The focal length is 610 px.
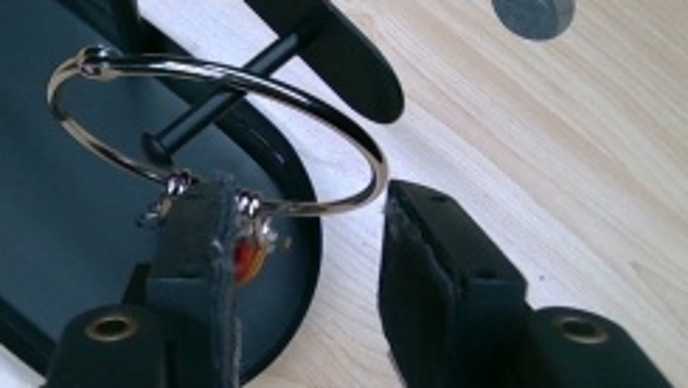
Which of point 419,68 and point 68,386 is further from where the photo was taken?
point 419,68

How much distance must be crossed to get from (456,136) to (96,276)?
20.2 centimetres

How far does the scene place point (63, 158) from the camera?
29.1cm

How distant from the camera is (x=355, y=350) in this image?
305mm

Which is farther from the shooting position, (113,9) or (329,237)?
(329,237)

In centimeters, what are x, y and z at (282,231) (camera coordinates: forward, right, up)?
(30.7, -3.2, -1.9)

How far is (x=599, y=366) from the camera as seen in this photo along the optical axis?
0.069 m

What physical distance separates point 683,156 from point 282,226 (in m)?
0.231

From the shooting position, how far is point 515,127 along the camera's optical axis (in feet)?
1.152

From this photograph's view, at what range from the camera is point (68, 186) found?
11.39 inches

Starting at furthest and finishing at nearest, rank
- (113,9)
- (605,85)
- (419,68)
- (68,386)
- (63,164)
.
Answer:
(605,85), (419,68), (63,164), (113,9), (68,386)

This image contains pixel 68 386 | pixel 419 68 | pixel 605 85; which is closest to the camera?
pixel 68 386

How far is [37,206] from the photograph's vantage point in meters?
0.284

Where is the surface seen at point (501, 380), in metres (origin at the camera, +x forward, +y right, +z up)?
(0.081, 0.020, -0.024)

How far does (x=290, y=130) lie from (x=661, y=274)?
213 mm

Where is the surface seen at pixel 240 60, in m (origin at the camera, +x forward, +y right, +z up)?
(0.325, -0.056, 0.072)

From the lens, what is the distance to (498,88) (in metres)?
0.355

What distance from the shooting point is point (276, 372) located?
0.294 meters

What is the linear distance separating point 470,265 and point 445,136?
0.874 ft

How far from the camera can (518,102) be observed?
35.5 cm

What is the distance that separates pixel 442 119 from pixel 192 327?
28.3 centimetres

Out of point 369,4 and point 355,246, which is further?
point 369,4

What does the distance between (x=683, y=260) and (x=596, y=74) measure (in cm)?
11.2
